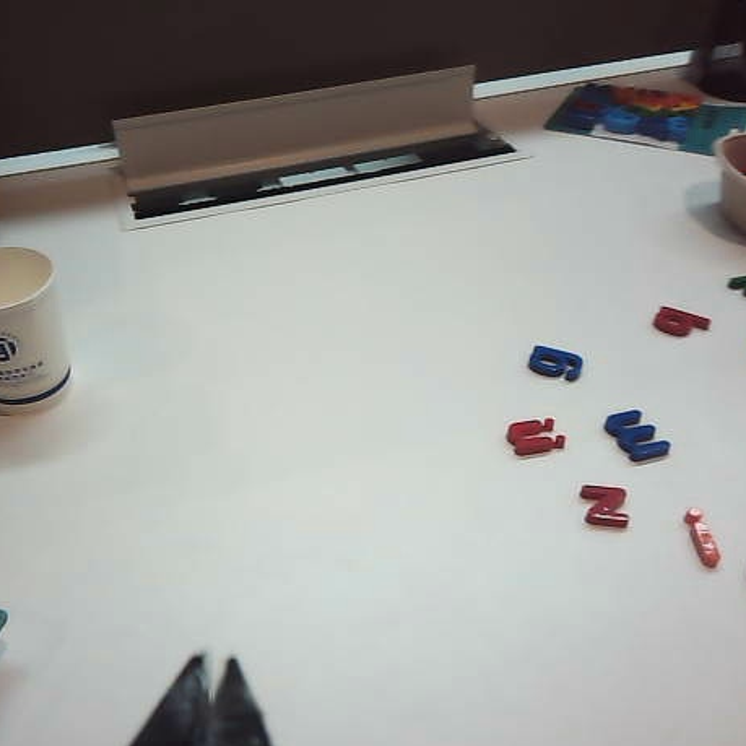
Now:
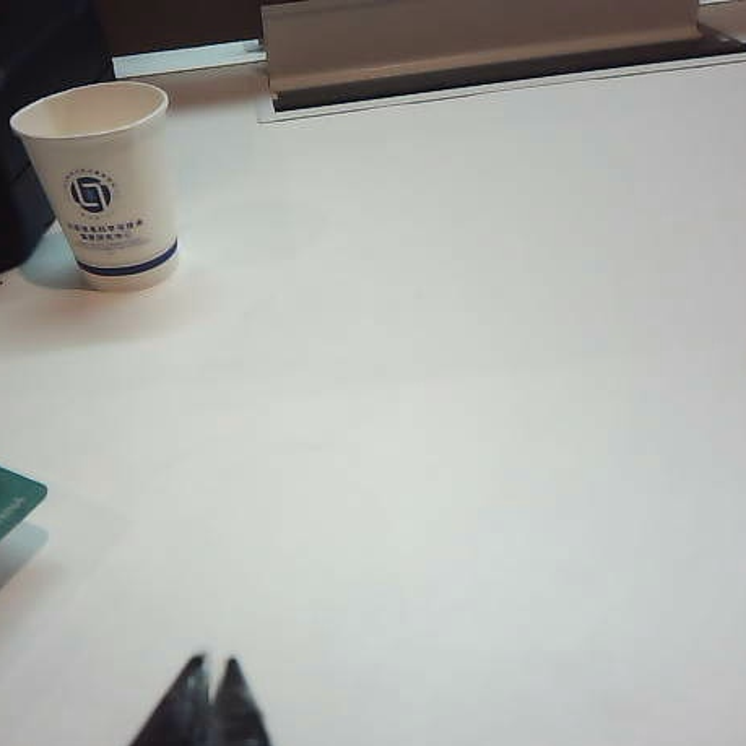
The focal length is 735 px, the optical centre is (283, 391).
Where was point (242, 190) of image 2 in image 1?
[118, 305]
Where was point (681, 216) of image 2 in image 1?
[458, 319]
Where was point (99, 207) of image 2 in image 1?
[6, 357]
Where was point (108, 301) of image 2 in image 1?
[17, 425]
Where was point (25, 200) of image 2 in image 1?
out of view
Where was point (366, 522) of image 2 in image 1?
[247, 601]
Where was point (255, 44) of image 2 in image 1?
[109, 145]
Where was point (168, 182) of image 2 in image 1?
[61, 326]
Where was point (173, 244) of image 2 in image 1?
[67, 371]
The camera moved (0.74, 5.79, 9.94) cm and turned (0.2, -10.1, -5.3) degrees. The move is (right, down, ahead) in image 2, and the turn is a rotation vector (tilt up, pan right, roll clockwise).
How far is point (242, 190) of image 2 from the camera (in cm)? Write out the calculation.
Match in image 1: (118, 305)
Lens distortion: small
Corrected for the turn = (118, 305) rotated by (-0.2, 10.1, 5.3) degrees = (258, 301)
Disparity in y = 301 - 190 = 111 px
Pixels from centre = 301 - 391 = -90 px
Depth = (focal length * move down - pixels from centre * move ahead) / disparity = (735 * 5.79 - (-90) * 9.94) / 111 = (4255.65 - (-894.6)) / 111 = 5150.25 / 111 = 46.4 cm
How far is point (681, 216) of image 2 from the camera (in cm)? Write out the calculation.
Match in image 1: (458, 319)
Lens distortion: small
Corrected for the turn = (458, 319) rotated by (-0.2, 10.1, 5.3) degrees = (609, 341)
Disparity in y = 341 - 216 = 125 px
Pixels from centre = 341 - 391 = -50 px
Depth = (focal length * move down - pixels from centre * move ahead) / disparity = (735 * 5.79 - (-50) * 9.94) / 125 = (4255.65 - (-497)) / 125 = 4752.65 / 125 = 38.0 cm
